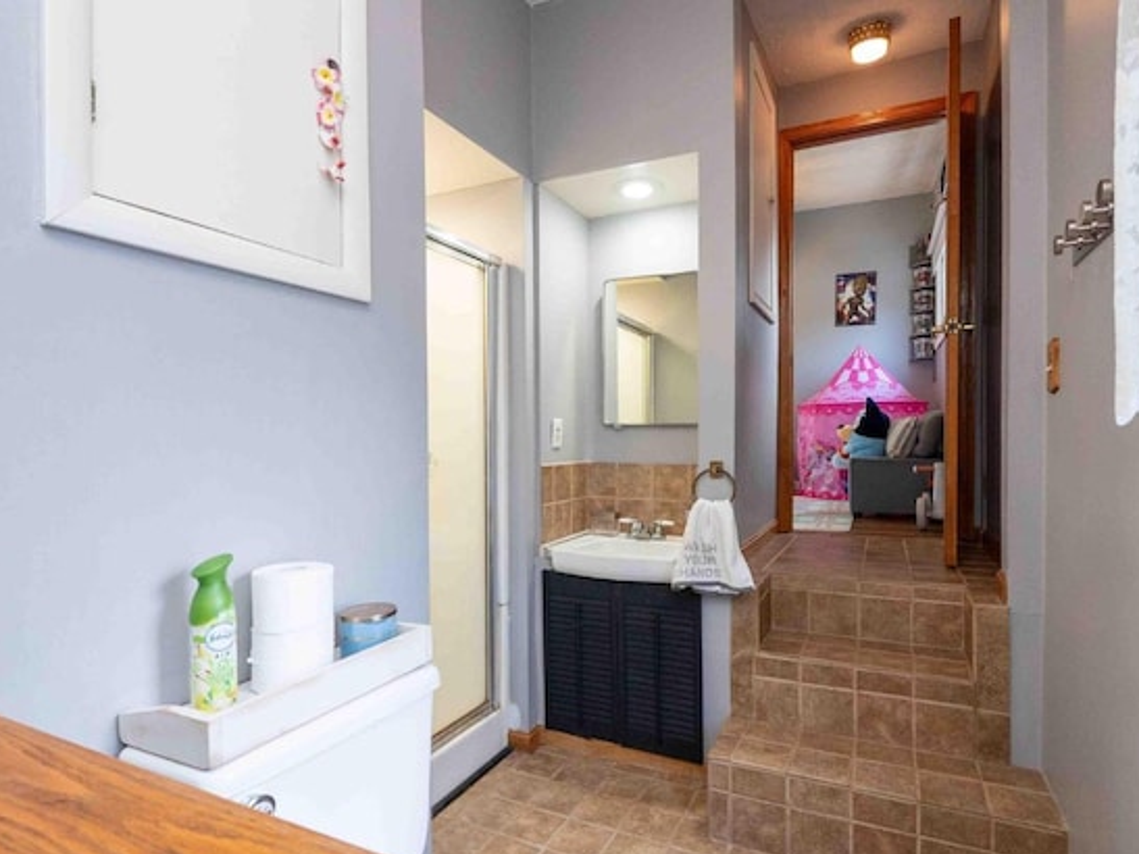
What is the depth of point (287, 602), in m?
0.85
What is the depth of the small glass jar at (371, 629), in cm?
96.6
